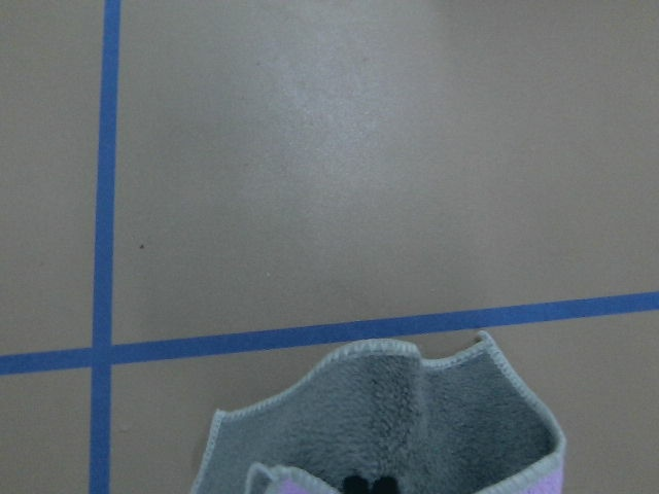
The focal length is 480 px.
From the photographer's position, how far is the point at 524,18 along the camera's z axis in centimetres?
30.9

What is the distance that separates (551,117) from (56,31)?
0.311 m

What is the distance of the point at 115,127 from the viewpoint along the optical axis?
28.1cm

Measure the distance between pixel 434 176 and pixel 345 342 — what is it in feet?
0.359

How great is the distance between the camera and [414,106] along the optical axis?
29.0cm

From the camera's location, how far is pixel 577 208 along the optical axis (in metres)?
0.278

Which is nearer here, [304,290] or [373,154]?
[304,290]

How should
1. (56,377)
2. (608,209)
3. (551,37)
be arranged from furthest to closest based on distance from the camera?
(551,37) → (608,209) → (56,377)

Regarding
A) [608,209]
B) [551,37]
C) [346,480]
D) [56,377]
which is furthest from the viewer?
[551,37]

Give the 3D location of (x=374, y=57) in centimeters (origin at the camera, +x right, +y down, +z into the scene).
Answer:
(2.7, -11.8, 29.8)

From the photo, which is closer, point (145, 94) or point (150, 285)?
point (150, 285)

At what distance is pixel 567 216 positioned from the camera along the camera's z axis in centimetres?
27.6

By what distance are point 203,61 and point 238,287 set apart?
14.3cm

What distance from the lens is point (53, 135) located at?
0.278 metres

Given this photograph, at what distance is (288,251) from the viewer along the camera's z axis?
266 mm

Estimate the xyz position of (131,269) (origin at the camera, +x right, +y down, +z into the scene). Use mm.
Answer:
(-109, 13, 260)

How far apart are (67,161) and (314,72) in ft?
0.507

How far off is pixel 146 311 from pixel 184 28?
0.177 metres

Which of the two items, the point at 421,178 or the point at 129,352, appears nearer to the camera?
the point at 129,352

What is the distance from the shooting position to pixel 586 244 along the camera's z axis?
0.273 m

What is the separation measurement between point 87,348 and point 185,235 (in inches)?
3.06

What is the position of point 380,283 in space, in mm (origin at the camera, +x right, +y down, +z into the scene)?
(27, 21, 263)

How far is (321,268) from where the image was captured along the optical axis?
26.4cm
